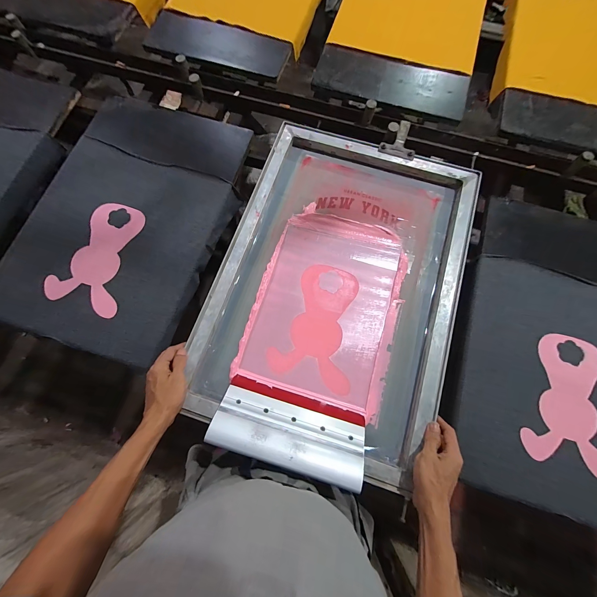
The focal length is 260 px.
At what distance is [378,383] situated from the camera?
491 millimetres

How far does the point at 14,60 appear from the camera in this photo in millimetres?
823

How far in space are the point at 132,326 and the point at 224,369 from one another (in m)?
0.211

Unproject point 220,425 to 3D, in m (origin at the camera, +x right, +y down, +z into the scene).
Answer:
(-0.125, 0.202, 0.413)

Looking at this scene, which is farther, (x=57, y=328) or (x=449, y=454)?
(x=57, y=328)

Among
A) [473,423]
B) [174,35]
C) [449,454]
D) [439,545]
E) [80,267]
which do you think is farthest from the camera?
[174,35]

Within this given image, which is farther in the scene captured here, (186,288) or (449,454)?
(186,288)

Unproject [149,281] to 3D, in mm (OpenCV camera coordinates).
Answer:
(-314, -37, 545)

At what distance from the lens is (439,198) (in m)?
0.600

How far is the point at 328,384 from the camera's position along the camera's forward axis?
0.497 meters

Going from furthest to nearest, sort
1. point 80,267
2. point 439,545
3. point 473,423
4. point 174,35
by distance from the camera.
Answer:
point 174,35
point 80,267
point 473,423
point 439,545

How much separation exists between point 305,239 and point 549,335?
0.537 metres

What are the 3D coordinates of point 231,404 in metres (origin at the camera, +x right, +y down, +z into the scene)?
(-0.114, 0.182, 0.442)

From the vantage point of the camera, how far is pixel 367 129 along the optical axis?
66.1 cm

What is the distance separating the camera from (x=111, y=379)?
56.27 inches

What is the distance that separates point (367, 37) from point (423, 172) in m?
0.446

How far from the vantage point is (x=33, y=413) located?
4.136 feet

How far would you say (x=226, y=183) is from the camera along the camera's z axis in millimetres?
601

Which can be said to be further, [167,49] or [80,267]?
[167,49]

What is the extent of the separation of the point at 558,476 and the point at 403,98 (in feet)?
2.928

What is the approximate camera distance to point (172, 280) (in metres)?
0.543

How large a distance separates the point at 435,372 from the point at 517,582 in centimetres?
144.8

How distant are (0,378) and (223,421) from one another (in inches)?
69.95
